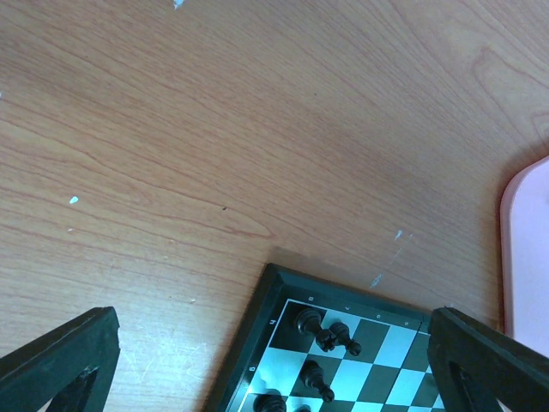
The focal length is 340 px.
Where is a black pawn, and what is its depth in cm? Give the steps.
Position in the image: (344, 338)
Edge pixels: (333, 323), (356, 355)
Size in pixels = √((356 - 333)² + (355 - 323)²) = 39 px
True size ≈ 2.4 cm
Depth = focal length × true size / size in pixels = 340 × 2.4 / 39 = 20.9 cm
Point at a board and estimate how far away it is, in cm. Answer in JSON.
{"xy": [389, 378], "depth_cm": 26.0}
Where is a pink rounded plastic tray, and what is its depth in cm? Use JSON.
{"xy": [525, 202], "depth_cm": 30.6}
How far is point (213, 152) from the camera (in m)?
0.181
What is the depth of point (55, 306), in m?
0.165
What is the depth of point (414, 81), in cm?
22.6
